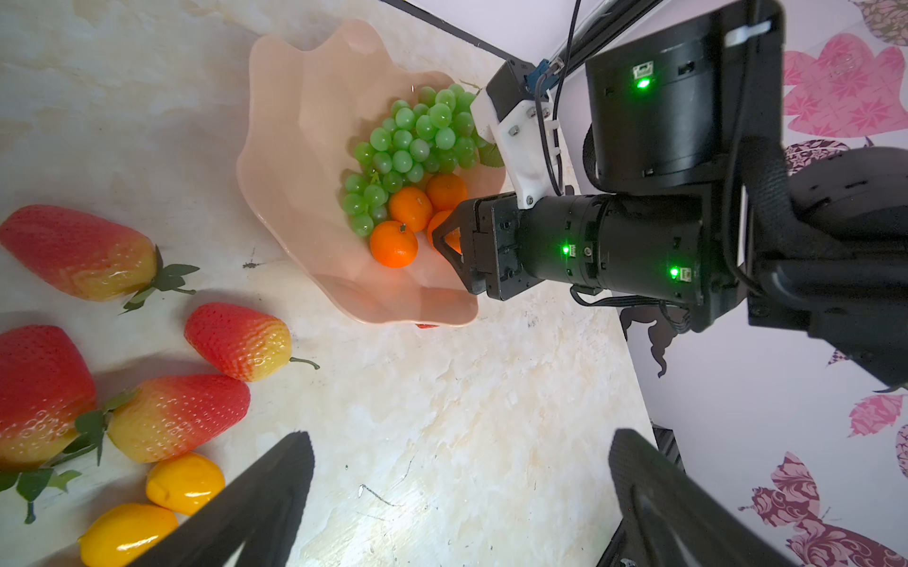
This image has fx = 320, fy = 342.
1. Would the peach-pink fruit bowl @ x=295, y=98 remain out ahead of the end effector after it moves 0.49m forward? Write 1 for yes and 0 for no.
0
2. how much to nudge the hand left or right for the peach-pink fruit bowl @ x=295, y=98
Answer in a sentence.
Compared with the fingertips, the peach-pink fruit bowl @ x=295, y=98 sits off to the side by 5.0in to the left.
